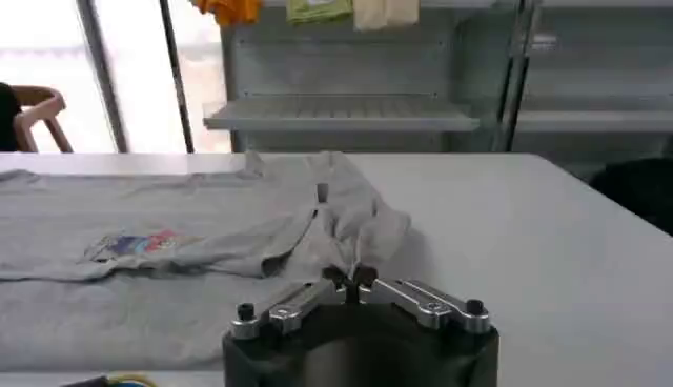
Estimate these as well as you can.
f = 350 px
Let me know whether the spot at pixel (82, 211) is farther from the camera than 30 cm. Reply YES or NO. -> YES
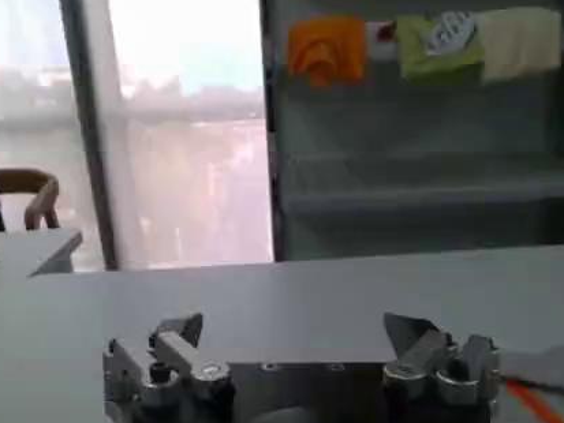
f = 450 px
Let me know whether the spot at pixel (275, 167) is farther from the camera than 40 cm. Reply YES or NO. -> YES
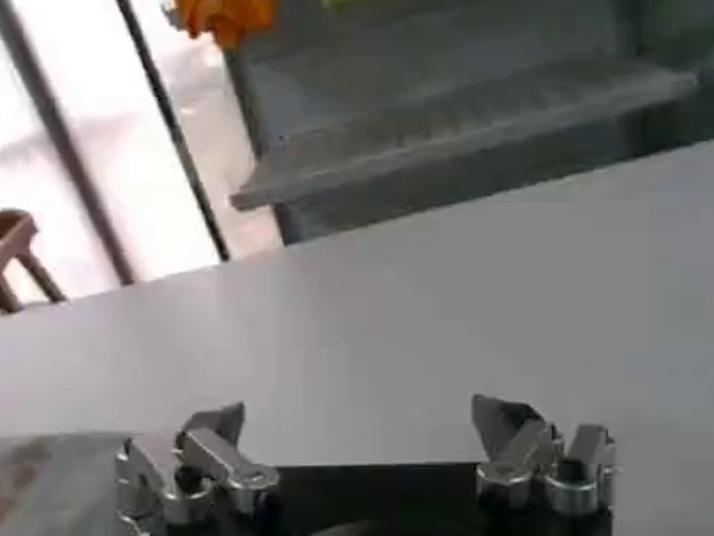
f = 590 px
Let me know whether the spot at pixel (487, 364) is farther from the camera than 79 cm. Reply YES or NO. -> NO
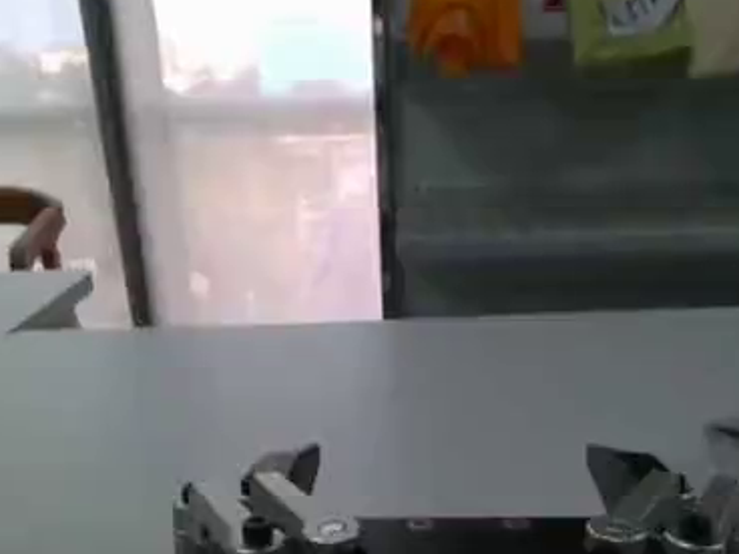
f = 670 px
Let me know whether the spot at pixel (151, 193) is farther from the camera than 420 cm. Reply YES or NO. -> NO
